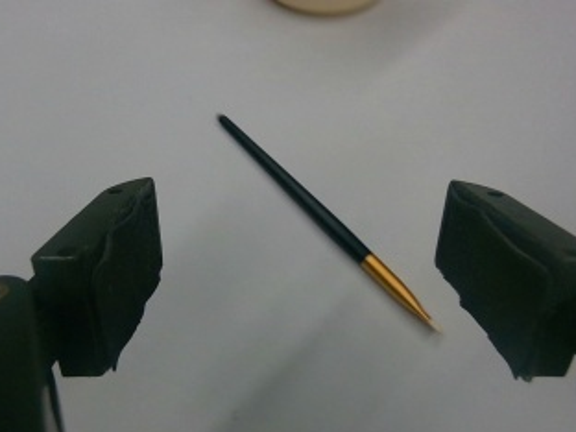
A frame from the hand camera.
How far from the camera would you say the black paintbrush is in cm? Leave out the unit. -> 18.2
